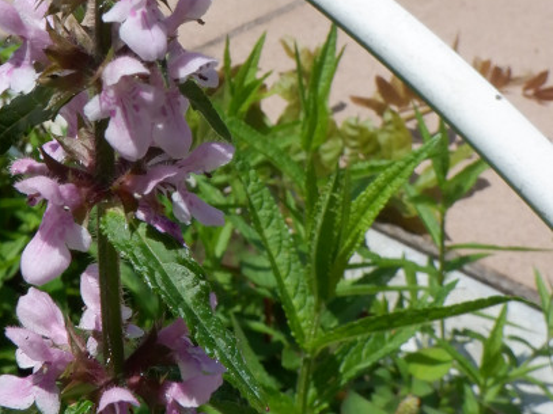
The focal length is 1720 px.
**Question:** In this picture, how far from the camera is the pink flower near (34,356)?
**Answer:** approx. 24.0 centimeters

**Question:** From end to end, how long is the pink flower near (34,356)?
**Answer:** approx. 1.6 centimeters

